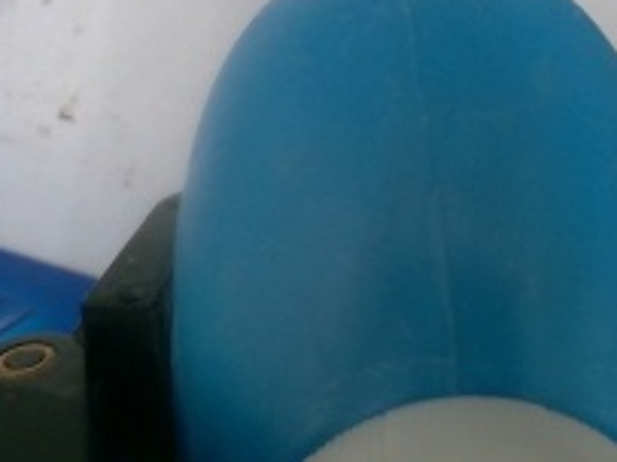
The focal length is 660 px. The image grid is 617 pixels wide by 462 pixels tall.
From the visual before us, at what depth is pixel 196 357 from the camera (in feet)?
0.24

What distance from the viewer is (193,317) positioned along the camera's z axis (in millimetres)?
76

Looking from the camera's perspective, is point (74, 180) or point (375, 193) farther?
point (74, 180)

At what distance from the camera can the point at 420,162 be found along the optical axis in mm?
73

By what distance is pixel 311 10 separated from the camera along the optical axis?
85mm

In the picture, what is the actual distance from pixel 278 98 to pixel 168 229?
28 millimetres

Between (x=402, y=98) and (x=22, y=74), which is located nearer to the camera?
(x=402, y=98)

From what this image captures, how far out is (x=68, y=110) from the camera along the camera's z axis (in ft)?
1.03

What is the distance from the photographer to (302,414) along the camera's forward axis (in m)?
0.07

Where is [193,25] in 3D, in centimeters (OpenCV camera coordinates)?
(-5.2, -9.3, 29.5)

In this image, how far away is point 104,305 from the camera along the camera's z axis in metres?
0.08

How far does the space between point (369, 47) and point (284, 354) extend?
3.8 centimetres

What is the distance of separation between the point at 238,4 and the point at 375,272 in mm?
247

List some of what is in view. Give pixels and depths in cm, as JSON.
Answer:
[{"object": "blue bottle", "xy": [442, 220], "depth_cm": 7.0}]

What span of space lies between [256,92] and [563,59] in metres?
0.04

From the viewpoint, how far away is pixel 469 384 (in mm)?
64

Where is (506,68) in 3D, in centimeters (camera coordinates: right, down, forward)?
(2.4, -1.9, 7.7)
